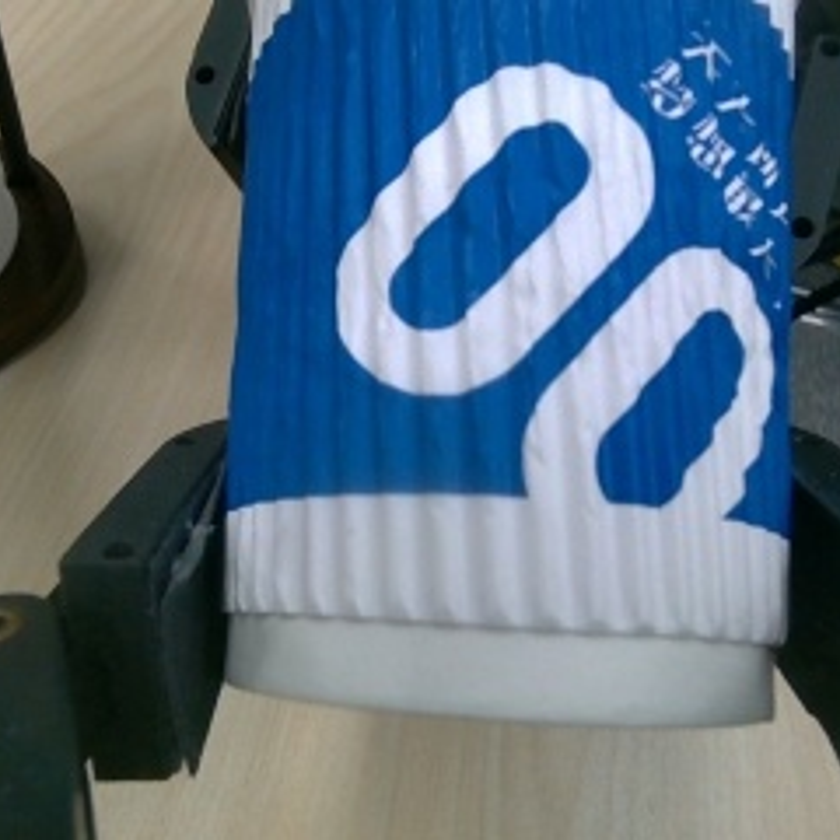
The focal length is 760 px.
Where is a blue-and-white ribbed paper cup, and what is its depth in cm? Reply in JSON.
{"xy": [505, 484], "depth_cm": 6.1}
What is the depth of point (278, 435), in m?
0.067
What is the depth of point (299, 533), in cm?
6.6
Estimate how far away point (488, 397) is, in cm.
6.1
